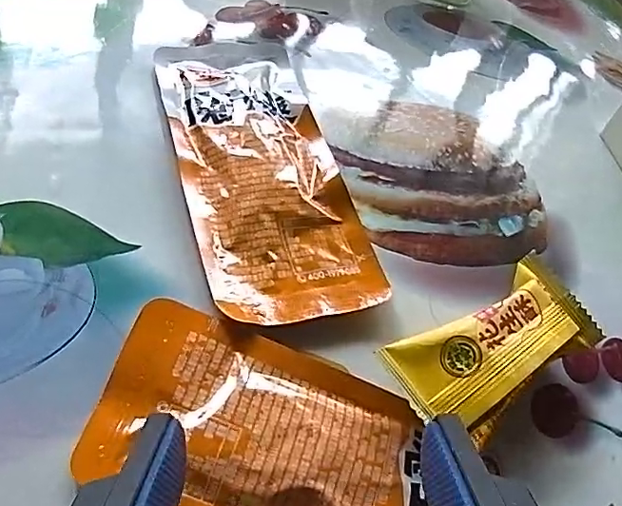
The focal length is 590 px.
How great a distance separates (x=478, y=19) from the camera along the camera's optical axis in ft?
1.031

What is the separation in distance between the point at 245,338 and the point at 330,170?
68 millimetres

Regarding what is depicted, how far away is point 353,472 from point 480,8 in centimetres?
29.3

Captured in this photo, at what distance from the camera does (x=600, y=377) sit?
7.29 inches

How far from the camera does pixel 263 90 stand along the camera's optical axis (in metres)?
0.209

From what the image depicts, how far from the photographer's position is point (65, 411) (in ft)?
0.428

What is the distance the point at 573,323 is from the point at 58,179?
16.6cm

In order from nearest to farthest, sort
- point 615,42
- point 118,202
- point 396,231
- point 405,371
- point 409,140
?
point 405,371 < point 118,202 < point 396,231 < point 409,140 < point 615,42

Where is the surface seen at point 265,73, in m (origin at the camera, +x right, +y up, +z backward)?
(-0.017, 0.069, -0.217)

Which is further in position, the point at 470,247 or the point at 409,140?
the point at 409,140

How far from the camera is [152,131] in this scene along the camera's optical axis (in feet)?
0.624

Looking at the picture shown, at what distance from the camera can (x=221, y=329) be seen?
5.85 inches

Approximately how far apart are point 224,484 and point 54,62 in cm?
16.4

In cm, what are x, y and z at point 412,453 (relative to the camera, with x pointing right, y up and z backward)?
(2.7, -5.2, -14.5)

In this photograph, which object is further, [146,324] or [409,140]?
[409,140]

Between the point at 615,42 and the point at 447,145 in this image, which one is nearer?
the point at 447,145

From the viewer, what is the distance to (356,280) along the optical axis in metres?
0.171

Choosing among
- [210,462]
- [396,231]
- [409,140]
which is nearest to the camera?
[210,462]

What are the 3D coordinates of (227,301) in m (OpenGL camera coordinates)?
(-0.022, -0.013, -0.153)

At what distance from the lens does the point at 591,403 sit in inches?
6.99

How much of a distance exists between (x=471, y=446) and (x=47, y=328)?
0.352 ft

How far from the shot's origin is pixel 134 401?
132mm

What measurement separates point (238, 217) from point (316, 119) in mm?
64
